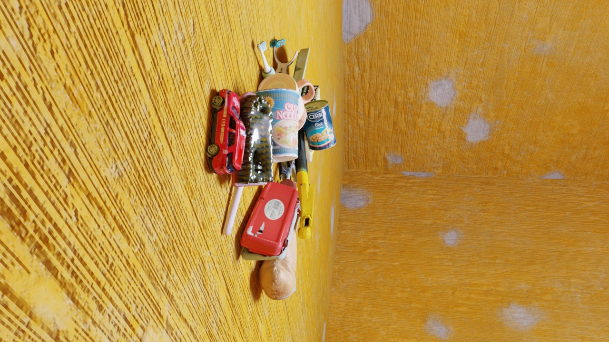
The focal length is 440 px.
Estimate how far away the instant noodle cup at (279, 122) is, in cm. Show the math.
Endpoints: (276, 88), (288, 160)
Real size ≈ 12.4 cm
Apparent size = sqrt((288 - 276)^2 + (160 - 88)^2) = 73 px
Depth = focal length * real size / apparent size = 440 * 12.4 / 73 = 74.7 cm
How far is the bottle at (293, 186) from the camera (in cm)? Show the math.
Endpoints: (281, 180), (300, 212)
Real size ≈ 9.7 cm
Apparent size = sqrt((300 - 281)^2 + (212 - 180)^2) = 37 px
Depth = focal length * real size / apparent size = 440 * 9.7 / 37 = 115.4 cm
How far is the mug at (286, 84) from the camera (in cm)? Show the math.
Endpoints: (261, 81), (304, 123)
Real size ≈ 12.1 cm
Apparent size = sqrt((304 - 261)^2 + (123 - 81)^2) = 60 px
Depth = focal length * real size / apparent size = 440 * 12.1 / 60 = 88.7 cm
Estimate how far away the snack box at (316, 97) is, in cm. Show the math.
Endpoints: (305, 84), (312, 161)
Real size ≈ 22.6 cm
Apparent size = sqrt((312 - 305)^2 + (161 - 84)^2) = 77 px
Depth = focal length * real size / apparent size = 440 * 22.6 / 77 = 129.1 cm
